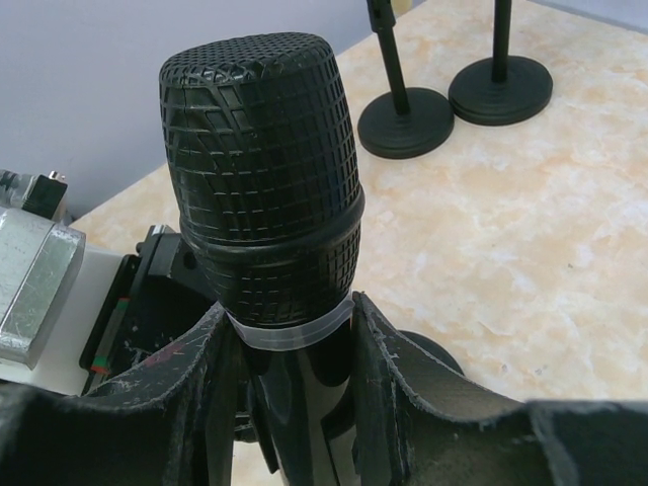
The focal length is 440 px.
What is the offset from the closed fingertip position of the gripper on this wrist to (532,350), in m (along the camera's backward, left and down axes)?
(-0.192, -0.169, 0.062)

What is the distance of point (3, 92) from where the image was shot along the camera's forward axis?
508 mm

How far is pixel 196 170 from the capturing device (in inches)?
3.27

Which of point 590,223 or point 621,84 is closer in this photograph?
point 590,223

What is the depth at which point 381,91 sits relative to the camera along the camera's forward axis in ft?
1.878

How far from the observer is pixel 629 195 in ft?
1.301

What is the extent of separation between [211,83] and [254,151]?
0.045 feet

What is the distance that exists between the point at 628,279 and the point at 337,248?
354 millimetres

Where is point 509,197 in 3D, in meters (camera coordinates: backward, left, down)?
(-0.428, -0.180, -0.044)

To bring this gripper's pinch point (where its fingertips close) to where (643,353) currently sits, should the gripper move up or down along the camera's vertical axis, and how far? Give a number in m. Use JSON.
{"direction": "down", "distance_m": 0.059}

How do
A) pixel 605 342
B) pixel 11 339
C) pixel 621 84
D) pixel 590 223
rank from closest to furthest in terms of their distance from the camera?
pixel 11 339 → pixel 605 342 → pixel 590 223 → pixel 621 84

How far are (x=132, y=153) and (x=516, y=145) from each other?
521 mm

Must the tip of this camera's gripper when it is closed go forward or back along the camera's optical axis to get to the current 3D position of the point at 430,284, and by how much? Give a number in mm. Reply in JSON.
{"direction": "forward", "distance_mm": 247}

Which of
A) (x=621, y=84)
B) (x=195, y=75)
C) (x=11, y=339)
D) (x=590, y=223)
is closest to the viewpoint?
(x=195, y=75)

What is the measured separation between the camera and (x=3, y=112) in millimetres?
521

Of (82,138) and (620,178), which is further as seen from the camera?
(82,138)

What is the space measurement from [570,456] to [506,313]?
35.9 cm

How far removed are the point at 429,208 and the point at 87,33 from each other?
45.7 cm

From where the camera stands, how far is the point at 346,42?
727 mm

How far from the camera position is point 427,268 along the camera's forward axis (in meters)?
0.405

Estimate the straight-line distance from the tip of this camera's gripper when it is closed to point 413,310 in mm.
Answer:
255

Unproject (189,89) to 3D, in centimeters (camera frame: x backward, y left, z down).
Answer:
(-7.7, 2.4, -2.7)

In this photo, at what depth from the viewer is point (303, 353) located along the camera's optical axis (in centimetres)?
9.7

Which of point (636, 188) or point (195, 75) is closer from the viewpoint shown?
point (195, 75)

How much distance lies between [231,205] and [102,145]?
0.617m

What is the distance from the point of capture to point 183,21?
573 mm

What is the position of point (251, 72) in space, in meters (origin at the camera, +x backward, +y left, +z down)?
(-0.076, 0.013, -0.030)
